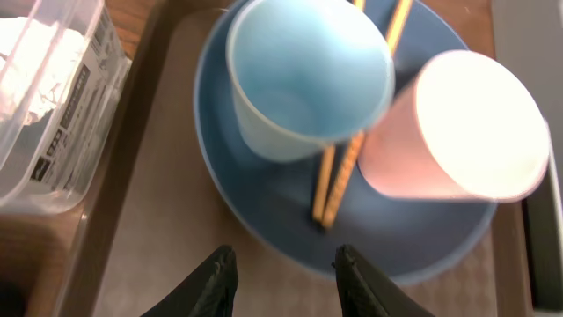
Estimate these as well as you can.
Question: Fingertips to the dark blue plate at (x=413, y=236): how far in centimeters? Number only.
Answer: 12.0

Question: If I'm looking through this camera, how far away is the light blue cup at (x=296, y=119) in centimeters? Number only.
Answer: 19.7

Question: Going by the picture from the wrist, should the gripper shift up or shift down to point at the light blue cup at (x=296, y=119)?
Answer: up

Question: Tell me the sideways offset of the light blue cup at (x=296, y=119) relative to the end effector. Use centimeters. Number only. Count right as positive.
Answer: 0.9

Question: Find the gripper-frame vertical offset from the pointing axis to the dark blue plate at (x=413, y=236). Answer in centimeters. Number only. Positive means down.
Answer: 5.1

